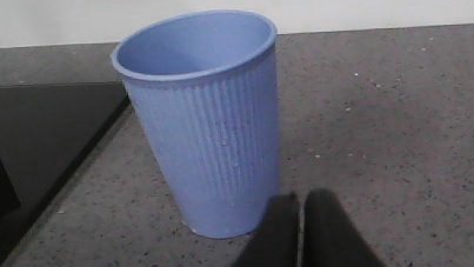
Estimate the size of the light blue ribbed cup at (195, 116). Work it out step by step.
Physical size ≈ 12.2 cm
Endpoints: (193, 15), (199, 233)
Size in the image = √((199 - 193)² + (233 - 15)²) = 218 px
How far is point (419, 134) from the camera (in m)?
0.384
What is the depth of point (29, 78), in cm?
54.0
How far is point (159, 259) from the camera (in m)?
0.308
